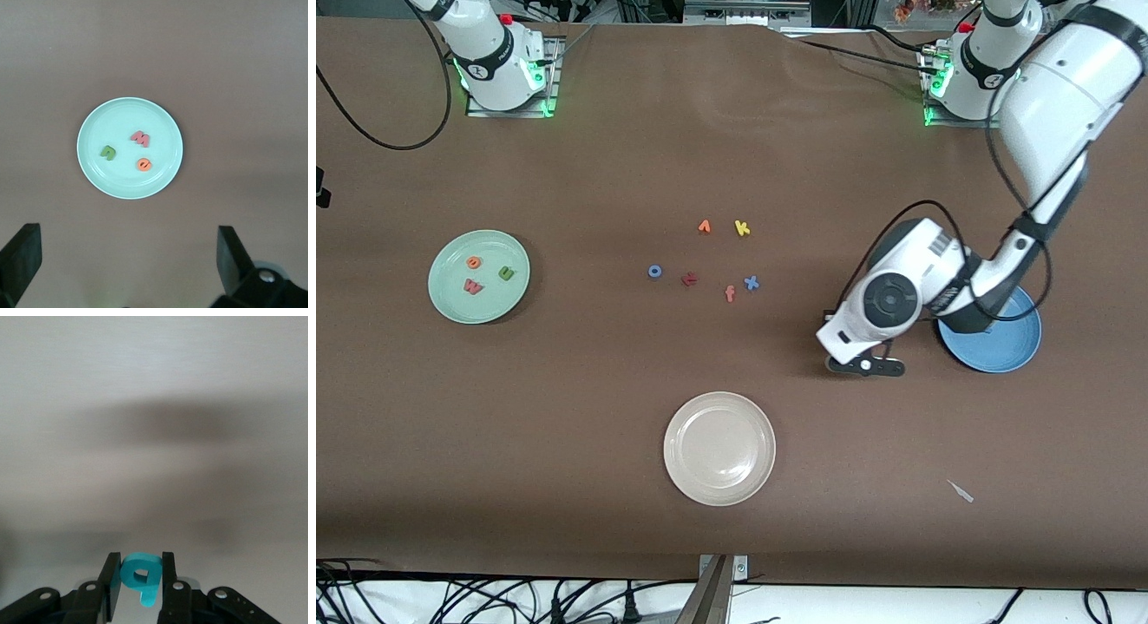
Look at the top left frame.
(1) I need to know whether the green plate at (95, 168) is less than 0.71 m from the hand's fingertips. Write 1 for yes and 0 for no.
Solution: 1
